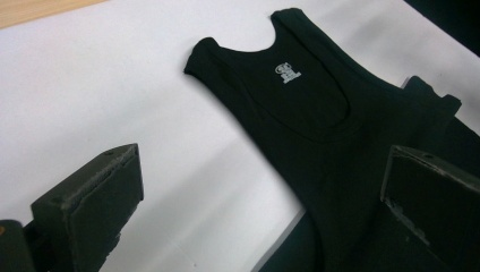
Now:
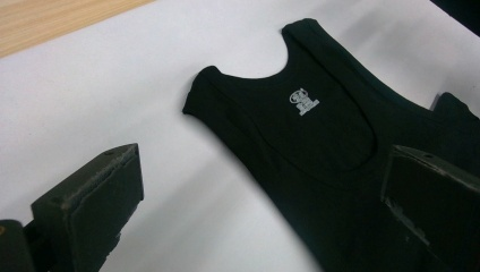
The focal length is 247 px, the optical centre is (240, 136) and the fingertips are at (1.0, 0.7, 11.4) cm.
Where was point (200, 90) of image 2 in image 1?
[200, 55]
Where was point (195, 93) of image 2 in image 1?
[195, 57]
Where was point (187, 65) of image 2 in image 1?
[189, 36]
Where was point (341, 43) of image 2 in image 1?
[322, 29]
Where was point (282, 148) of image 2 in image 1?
[268, 106]
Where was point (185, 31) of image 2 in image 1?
[187, 9]
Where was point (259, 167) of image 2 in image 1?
[248, 118]
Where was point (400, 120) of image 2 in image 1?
[372, 93]
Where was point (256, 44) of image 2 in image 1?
[248, 25]
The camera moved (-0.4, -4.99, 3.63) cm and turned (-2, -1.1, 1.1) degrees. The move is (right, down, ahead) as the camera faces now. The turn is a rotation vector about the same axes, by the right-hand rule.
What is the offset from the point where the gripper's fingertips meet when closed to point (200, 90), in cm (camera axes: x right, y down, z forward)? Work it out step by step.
Match in image 1: (200, 55)
Lens distortion: small
With the camera's turn undone = (200, 55) rotated by (2, 1.1, -1.1) degrees = (203, 46)
Disparity in y = 46 - 90 = -44 px
Pixels from centre = 46 - 136 = -90 px
Depth = (focal length * move down - pixels from centre * move ahead) / disparity = (247 * (-4.99) - (-90) * 3.63) / (-44) = (-1232.53 - (-326.7)) / (-44) = -905.83 / (-44) = 20.6 cm
Right of the camera = (x - centre x) * depth / focal length = (200 - 240) * 20.6 / 247 = -3.3 cm
Down from the camera = (y - centre y) * depth / focal length = (90 - 136) * 20.6 / 247 = -3.8 cm
Offset = (right, down, depth) - fingertips = (-3.3, -3.8, 20.6) - (1.0, 0.7, 11.4) = (-4.3, -4.5, 9.2) cm
Is that point where the fingertips would close? no
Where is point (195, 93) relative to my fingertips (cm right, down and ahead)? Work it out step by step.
Match in image 1: (195, 57)
Lens distortion: small
With the camera's turn undone = (195, 57) rotated by (2, 1.1, -1.1) degrees = (198, 49)
Disparity in y = 49 - 93 = -44 px
Pixels from centre = 49 - 136 = -87 px
Depth = (focal length * move down - pixels from centre * move ahead) / disparity = (247 * (-4.99) - (-87) * 3.63) / (-44) = (-1232.53 - (-315.81)) / (-44) = -916.72 / (-44) = 20.8 cm
Right of the camera = (x - centre x) * depth / focal length = (195 - 240) * 20.8 / 247 = -3.8 cm
Down from the camera = (y - centre y) * depth / focal length = (93 - 136) * 20.8 / 247 = -3.6 cm
Offset = (right, down, depth) - fingertips = (-3.8, -3.6, 20.8) - (1.0, 0.7, 11.4) = (-4.8, -4.3, 9.4) cm
Is that point where the fingertips would close? no
